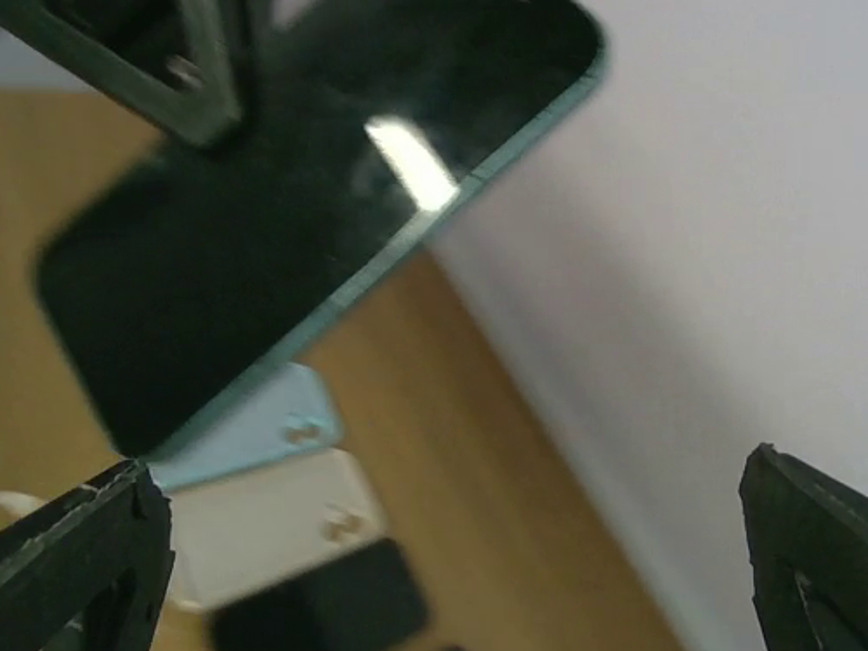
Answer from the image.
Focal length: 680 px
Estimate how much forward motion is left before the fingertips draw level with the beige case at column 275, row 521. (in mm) 282
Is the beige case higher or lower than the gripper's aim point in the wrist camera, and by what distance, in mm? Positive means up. -309
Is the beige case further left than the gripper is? Yep
